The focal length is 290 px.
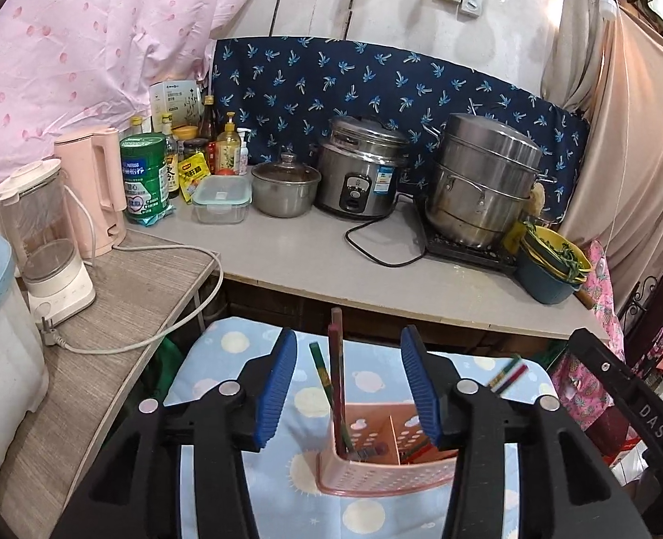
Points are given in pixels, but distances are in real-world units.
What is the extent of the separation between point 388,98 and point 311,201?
1.460 feet

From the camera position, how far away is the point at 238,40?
0.734m

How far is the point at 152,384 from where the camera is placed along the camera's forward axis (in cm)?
53.1

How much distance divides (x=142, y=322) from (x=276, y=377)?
0.373m

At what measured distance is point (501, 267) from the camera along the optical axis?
68.1 centimetres

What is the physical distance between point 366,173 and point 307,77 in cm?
45.0

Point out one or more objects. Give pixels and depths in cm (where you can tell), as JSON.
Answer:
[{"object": "blender", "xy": [44, 235]}, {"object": "green tin", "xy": [144, 179], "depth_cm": 52.9}, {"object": "rice cooker", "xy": [361, 175], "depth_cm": 69.4}, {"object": "small lidded pot", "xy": [284, 186], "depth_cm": 67.9}, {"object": "pink perforated utensil holder", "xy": [384, 473], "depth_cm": 20.6}, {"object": "steel steamer pot", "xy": [482, 184], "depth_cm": 57.5}]

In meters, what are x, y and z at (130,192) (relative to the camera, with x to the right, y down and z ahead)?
(-0.475, -0.174, 0.532)

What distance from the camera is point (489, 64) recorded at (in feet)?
2.441

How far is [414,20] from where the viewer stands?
702 mm

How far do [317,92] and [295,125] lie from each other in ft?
0.486

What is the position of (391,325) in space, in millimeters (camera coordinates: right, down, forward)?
(134, 126, 627)

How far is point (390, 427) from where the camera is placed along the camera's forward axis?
9.67 inches

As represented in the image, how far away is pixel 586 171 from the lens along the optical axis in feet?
2.207

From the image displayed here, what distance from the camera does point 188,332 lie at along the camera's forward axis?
60.1 cm

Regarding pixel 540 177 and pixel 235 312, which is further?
pixel 540 177

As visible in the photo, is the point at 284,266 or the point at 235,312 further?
the point at 235,312

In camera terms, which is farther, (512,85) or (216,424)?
(512,85)
